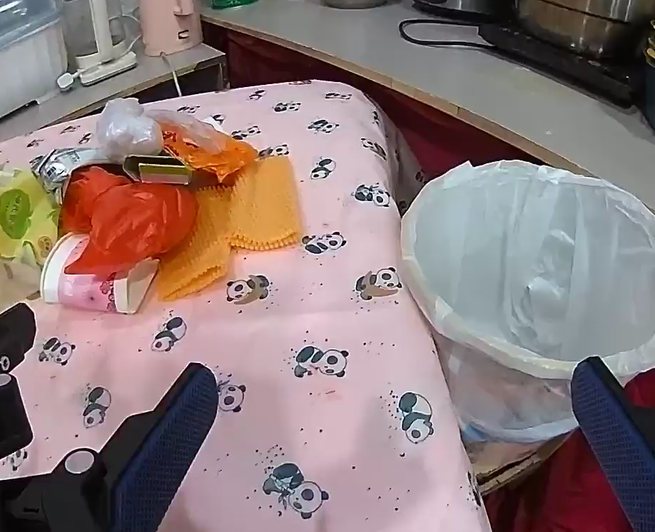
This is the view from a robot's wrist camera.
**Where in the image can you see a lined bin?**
(x=544, y=265)

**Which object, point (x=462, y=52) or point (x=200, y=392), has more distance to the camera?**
Point (x=462, y=52) is deeper.

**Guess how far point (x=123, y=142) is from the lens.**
Maybe 0.356m.

